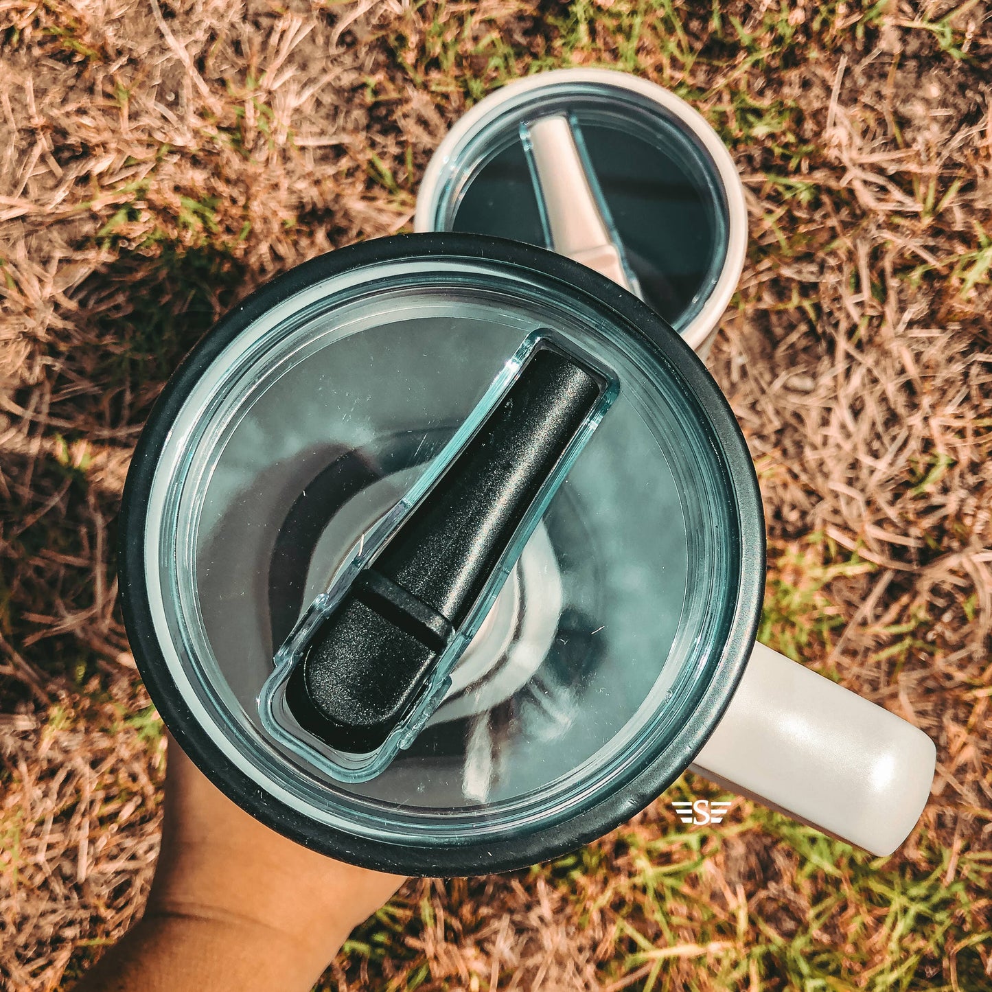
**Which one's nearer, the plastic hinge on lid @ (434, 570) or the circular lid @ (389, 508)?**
The plastic hinge on lid.

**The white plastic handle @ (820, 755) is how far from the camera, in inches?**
9.4 inches.

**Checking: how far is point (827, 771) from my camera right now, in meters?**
0.239 meters.

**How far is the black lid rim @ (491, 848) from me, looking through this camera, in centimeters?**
21.8 centimeters.

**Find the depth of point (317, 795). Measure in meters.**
0.224 meters.

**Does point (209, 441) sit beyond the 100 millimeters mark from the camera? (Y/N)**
Y.

